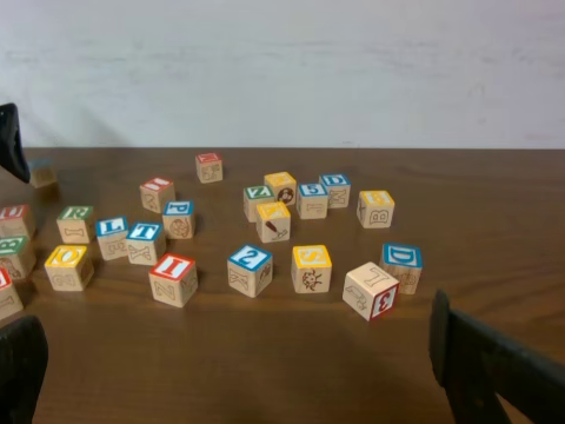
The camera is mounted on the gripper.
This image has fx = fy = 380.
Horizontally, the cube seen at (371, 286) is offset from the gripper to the right.
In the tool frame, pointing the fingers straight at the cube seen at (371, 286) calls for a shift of 10 cm right and 11 cm down.
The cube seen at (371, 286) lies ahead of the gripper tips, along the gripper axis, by 17 cm.
